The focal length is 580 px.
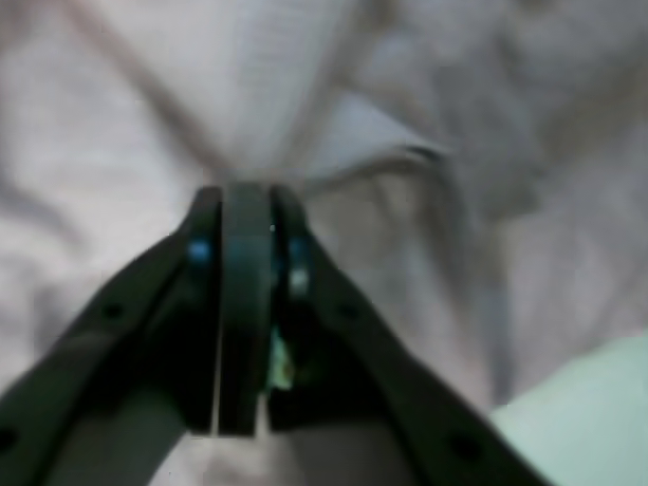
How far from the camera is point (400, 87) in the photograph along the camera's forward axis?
6.23 inches

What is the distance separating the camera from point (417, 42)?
0.16m

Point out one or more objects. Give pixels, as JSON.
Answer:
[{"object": "shirt", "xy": [153, 33]}]

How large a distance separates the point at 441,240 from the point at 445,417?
100mm

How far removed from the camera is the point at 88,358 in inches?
2.84

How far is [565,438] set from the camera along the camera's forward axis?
0.627ft

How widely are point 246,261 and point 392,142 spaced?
77 mm

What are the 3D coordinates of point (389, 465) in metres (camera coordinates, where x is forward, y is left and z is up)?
(0.068, -0.007, -0.026)

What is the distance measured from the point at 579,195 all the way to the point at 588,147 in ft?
0.04

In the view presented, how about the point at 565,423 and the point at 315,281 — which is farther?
the point at 565,423

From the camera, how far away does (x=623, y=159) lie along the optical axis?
0.17 m

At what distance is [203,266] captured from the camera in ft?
0.31

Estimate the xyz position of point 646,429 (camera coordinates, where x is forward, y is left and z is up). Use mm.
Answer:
(196, -101, -59)

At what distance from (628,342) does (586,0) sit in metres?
0.10

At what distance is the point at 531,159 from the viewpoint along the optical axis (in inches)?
6.60

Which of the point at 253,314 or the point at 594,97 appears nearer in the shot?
the point at 253,314

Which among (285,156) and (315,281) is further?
(285,156)

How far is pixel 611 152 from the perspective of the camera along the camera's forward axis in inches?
6.78
